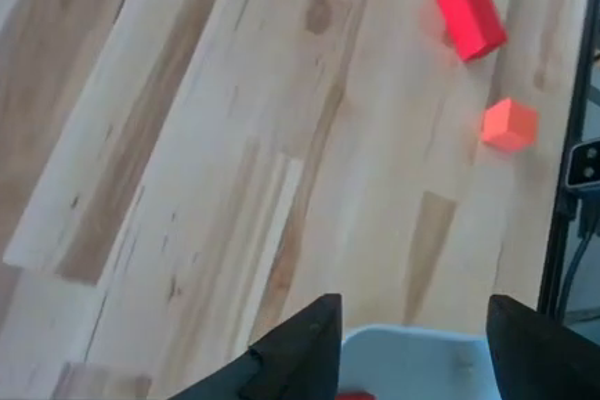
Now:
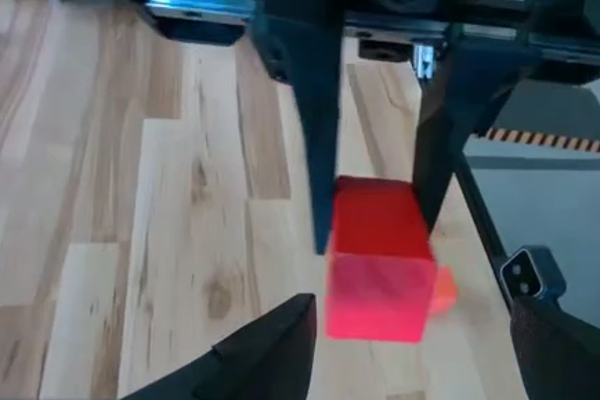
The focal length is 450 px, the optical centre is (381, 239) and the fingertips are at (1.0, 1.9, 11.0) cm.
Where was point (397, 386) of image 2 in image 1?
[437, 188]
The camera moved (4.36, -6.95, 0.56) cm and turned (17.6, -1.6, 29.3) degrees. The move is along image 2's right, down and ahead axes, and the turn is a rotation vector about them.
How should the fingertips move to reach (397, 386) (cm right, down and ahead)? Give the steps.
Match in image 1: (437, 188)
Lens distortion: small
With the camera's turn undone = (437, 188) rotated by (-17.6, 1.6, -29.3) degrees = (452, 297)
Parallax in y = 297 − 386 = -89 px
Pixels from centre = 297 − 239 = 58 px
Depth = (focal length × move down − pixels from centre × move ahead) / parallax = (450 × (-6.95) − 58 × 0.56) / (-89) = (-3127.5 − 32.48) / (-89) = -3159.98 / (-89) = 35.5 cm
Right of the camera = (x − centre x) × depth / focal length = (397 − 381) × 35.5 / 450 = 1.3 cm
Down from the camera = (y − centre y) × depth / focal length = (386 − 239) × 35.5 / 450 = 11.6 cm
From the fingertips = (right, down, depth) − fingertips = (1.3, 11.6, 35.5) − (1.0, 1.9, 11.0) = (0.3, 9.7, 24.5) cm
If I closed now, would that point be between the fingertips? no
